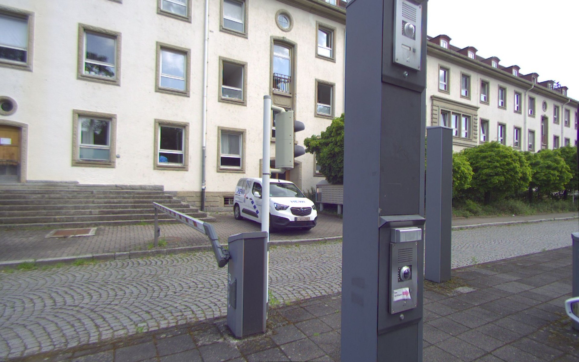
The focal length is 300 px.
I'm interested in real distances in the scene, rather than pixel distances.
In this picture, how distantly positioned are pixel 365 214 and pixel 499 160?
391 inches

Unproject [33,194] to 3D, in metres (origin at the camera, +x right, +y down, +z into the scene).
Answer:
(-8.72, 0.37, 10.01)

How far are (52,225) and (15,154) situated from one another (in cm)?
475

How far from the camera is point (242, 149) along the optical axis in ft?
51.9

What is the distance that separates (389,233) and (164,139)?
16.0m

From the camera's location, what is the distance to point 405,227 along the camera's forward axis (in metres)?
12.0

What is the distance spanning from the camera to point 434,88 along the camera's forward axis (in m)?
1.15

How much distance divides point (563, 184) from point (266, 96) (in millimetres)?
31182

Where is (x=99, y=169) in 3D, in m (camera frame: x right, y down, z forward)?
(-8.23, -0.56, 12.73)

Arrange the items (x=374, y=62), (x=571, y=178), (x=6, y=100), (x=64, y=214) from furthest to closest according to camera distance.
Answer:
(x=571, y=178), (x=6, y=100), (x=64, y=214), (x=374, y=62)

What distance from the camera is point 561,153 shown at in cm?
2427

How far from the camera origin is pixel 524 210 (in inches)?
794

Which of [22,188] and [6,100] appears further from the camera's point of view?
[6,100]

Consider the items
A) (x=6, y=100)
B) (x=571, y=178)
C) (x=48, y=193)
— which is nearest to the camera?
(x=48, y=193)

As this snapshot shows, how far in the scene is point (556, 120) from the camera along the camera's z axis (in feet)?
115

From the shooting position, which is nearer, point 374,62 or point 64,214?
point 374,62

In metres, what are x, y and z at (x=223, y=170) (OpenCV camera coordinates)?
(-3.55, -0.60, 15.32)

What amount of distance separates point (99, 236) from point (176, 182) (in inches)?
246

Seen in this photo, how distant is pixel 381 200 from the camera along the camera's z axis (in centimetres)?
1738

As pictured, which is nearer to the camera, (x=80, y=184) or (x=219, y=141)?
(x=80, y=184)

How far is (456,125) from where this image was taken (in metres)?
25.4

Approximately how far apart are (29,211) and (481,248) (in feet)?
43.6

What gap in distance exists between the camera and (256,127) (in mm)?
16247
